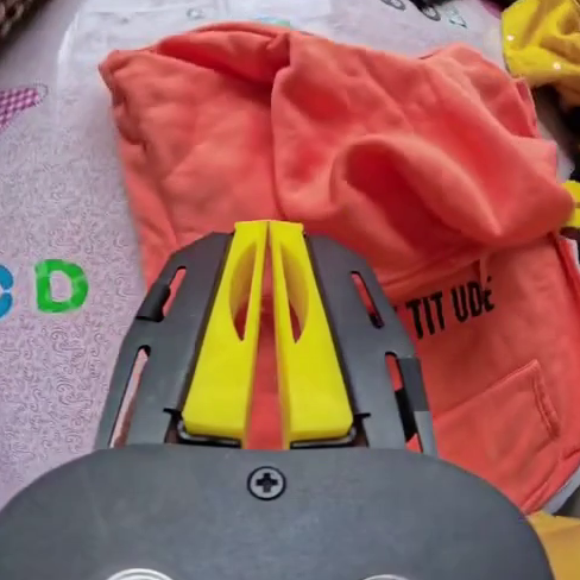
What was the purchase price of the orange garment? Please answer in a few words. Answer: Cannot be determined from the photo.
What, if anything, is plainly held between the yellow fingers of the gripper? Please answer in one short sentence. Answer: Nothing is plainly held between the yellow fingers.
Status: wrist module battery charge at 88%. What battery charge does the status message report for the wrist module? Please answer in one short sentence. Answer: The reported battery charge is 88%.
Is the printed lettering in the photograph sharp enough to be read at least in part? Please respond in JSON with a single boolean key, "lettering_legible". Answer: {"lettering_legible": true}
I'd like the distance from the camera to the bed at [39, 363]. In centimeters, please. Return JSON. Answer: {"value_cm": 20.2}
